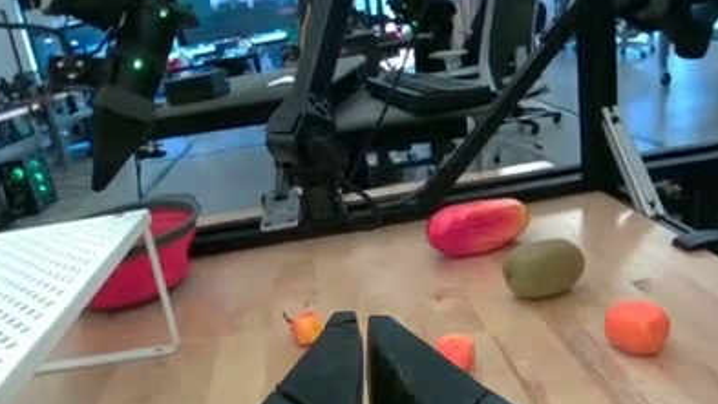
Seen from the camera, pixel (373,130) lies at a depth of 43.6in.
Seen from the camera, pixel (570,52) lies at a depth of 29.7in.
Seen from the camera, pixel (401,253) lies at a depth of 26.9in.
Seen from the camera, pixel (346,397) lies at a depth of 2.8in.
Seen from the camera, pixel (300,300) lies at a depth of 23.7in.
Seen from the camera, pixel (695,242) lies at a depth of 23.4in.
